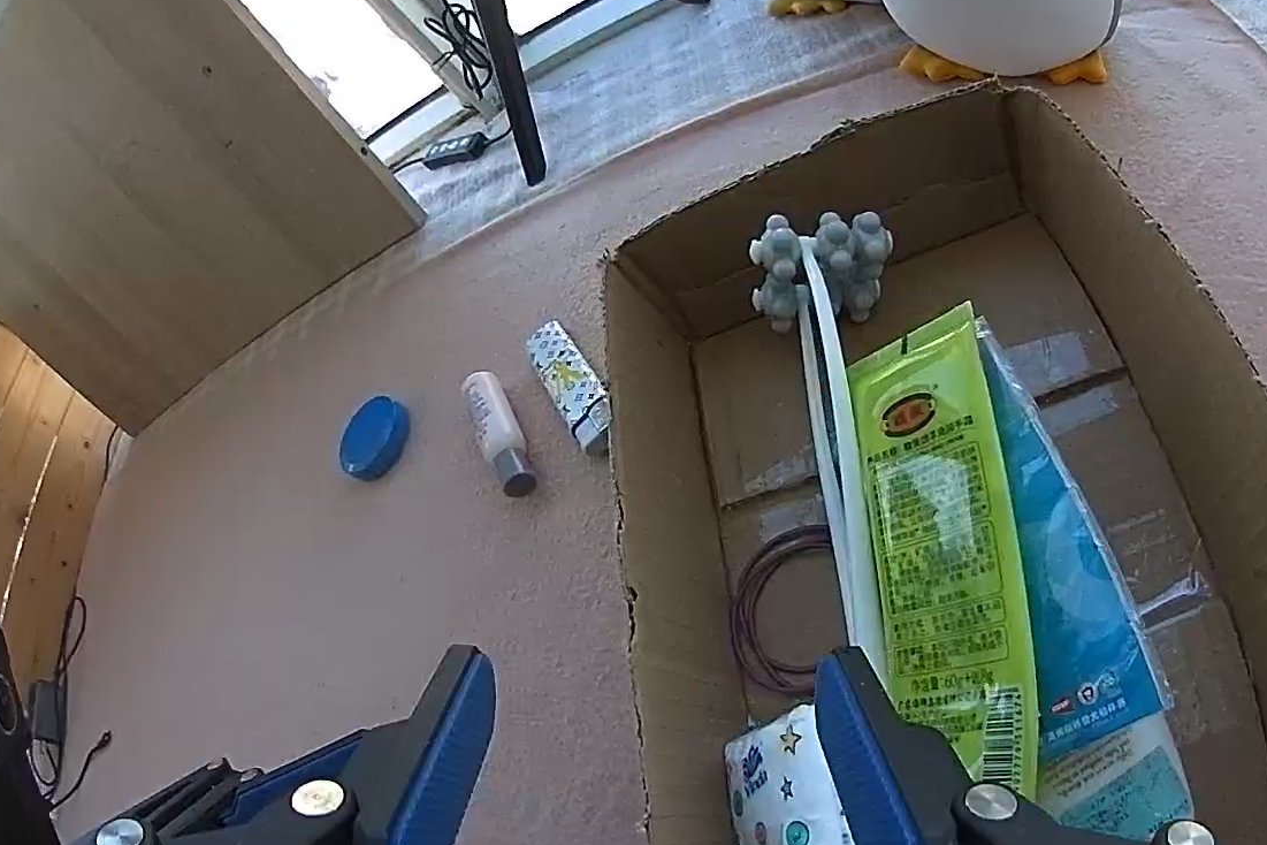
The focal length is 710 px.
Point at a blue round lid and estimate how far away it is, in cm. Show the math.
Location: (372, 439)
Endpoints: (357, 481), (391, 396)
Apparent size = sqrt((391 - 357)**2 + (481 - 396)**2) = 92 px
Physical size ~ 5.2 cm
Depth = focal length * physical size / apparent size = 710 * 5.2 / 92 = 40.1 cm
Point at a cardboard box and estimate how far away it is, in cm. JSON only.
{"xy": [636, 556], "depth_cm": 20.0}
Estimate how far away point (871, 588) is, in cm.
18.4
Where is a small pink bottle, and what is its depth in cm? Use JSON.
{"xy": [498, 434], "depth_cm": 31.7}
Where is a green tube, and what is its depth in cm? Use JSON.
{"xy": [939, 530], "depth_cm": 16.3}
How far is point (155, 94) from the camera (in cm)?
38.2
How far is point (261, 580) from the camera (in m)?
0.414
